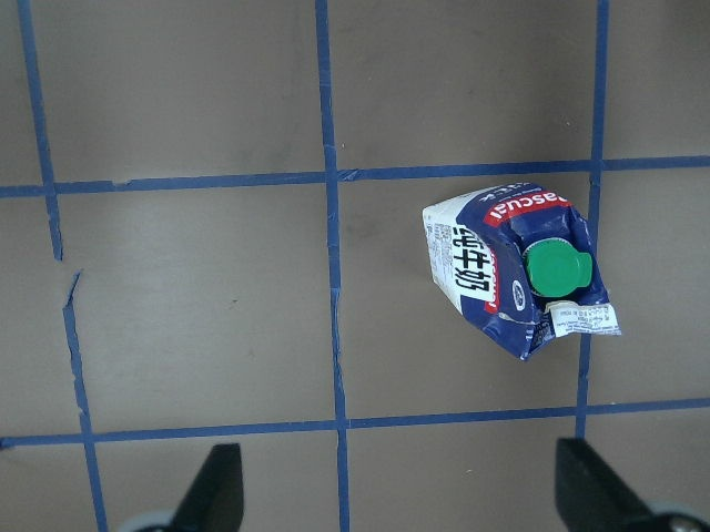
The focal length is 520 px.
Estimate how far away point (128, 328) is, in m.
0.473
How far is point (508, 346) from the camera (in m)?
0.296
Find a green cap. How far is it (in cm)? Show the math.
Position in the image: (558, 270)
Edges: (526, 267), (591, 267)
Apparent span = 591 − 526 = 65 px
Physical span ≈ 3.5 cm
Depth = focal length × physical span / apparent span = 520 × 3.5 / 65 = 28.0 cm
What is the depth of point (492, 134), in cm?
44.8
